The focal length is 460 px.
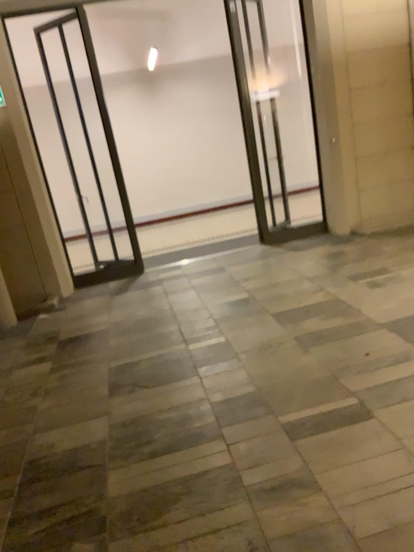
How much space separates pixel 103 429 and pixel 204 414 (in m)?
0.58

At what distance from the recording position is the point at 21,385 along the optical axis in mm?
3352

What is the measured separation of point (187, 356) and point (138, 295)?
5.52 feet

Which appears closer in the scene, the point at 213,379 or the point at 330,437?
the point at 330,437

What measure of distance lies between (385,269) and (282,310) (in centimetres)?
120

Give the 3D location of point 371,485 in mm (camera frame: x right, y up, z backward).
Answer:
(681, -889, -1911)

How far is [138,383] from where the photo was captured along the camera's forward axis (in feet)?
10.1

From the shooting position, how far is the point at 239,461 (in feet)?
7.15

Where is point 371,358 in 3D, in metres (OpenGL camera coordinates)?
(1.02, -0.55, -2.87)

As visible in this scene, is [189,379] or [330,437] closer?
[330,437]

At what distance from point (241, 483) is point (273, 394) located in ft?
2.31

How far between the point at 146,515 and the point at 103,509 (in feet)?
0.70

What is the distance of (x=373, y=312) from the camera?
3484mm

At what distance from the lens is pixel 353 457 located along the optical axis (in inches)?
81.9

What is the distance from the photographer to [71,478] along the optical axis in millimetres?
2277

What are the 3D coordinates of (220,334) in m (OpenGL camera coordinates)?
(0.11, -0.50, -3.63)

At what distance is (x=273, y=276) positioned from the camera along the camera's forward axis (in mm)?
4738

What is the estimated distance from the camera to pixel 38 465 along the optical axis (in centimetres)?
242

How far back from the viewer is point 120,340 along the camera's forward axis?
3.84 metres

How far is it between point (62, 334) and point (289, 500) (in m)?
2.87
